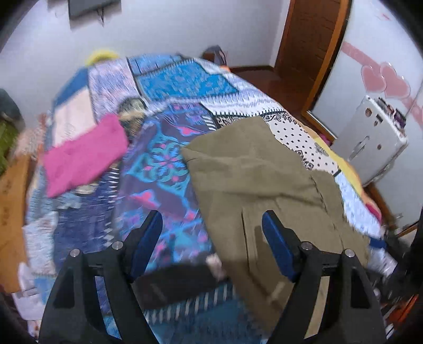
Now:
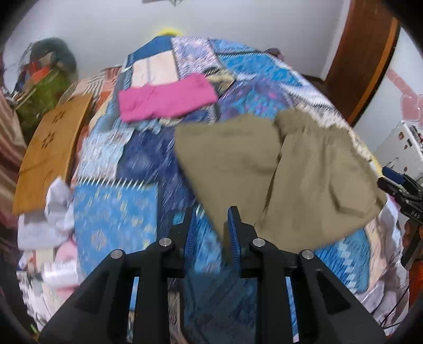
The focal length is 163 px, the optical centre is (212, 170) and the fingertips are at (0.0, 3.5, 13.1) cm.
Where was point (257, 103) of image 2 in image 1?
[164, 152]
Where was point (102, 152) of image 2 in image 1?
[39, 243]
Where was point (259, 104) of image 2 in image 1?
[166, 153]
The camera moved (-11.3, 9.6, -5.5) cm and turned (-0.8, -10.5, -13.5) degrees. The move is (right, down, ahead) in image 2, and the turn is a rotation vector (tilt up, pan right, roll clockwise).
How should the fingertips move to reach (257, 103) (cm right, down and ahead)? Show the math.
In image 1: (164, 152)
Lens distortion: too large to triangulate
Estimated depth: about 29.6 cm
Right of the camera: about 9.0 cm
Down from the camera: about -13.4 cm
Offset = (right, down, depth) - fingertips = (9.0, -13.4, 29.6) - (0.0, 3.5, 13.1) = (9.0, -16.9, 16.5) cm
Between the fingers? no
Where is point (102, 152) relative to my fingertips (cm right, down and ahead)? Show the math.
In image 1: (39, 243)
Lens distortion: too large to triangulate
Estimated depth: about 26.0 cm
Right of the camera: about -21.3 cm
Down from the camera: about -3.5 cm
Offset = (right, down, depth) - fingertips = (-21.3, -3.5, 26.0) - (0.0, 3.5, 13.1) = (-21.3, -7.0, 12.9) cm
Between the fingers? no
